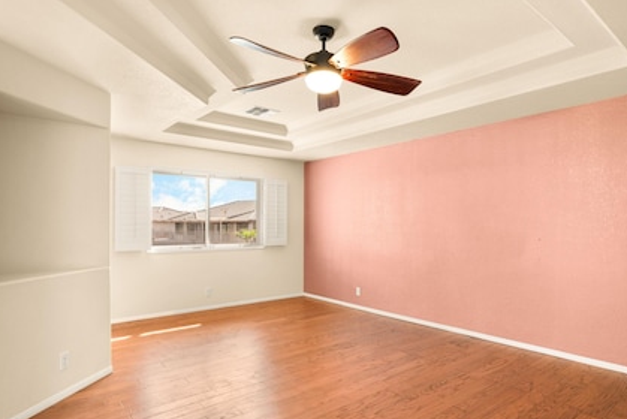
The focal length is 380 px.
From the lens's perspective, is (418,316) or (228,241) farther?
(228,241)

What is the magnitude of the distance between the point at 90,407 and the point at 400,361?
8.31ft

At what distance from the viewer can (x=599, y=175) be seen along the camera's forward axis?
10.7 ft

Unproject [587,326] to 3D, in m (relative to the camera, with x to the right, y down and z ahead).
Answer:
(2.58, 1.11, 3.29)

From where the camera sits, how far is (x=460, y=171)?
175 inches

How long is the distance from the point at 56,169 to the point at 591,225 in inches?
183

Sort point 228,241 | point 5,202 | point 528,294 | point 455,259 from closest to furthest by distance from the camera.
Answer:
point 5,202 → point 528,294 → point 455,259 → point 228,241

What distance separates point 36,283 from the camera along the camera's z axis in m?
2.89

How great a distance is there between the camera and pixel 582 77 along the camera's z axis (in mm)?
2768

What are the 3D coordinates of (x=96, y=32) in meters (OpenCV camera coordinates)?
(-1.24, -1.02, 2.38)

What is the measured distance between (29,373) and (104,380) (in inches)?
26.6

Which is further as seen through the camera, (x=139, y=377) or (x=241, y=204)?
(x=241, y=204)

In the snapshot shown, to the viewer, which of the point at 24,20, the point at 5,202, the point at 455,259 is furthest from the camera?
the point at 455,259

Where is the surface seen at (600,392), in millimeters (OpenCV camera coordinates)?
(2241, 1428, 2692)

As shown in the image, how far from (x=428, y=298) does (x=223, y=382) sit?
108 inches

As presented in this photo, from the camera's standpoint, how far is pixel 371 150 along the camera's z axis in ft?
18.6

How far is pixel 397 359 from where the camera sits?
3598mm

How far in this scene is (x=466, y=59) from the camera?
316cm

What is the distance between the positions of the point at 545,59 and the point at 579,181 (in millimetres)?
1311

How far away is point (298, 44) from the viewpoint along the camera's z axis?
295 cm

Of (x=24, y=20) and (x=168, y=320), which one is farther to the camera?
(x=168, y=320)

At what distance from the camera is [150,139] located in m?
5.36

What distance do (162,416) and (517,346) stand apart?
3.40 m
